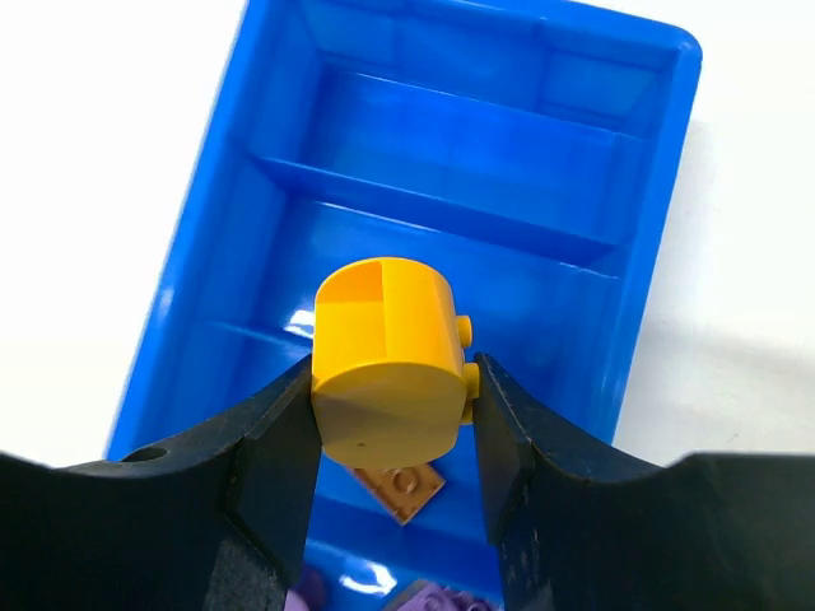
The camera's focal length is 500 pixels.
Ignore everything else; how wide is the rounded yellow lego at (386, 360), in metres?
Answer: 0.037
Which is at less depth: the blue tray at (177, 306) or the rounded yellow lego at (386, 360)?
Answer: rounded yellow lego
